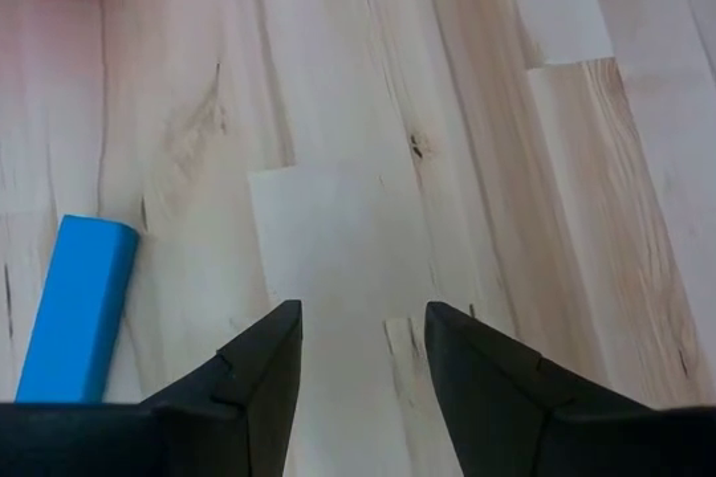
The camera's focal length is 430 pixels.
Prompt: Tell the distance of the fingers tips to the blue block. Measure in mm. Just the number.
Response: 109

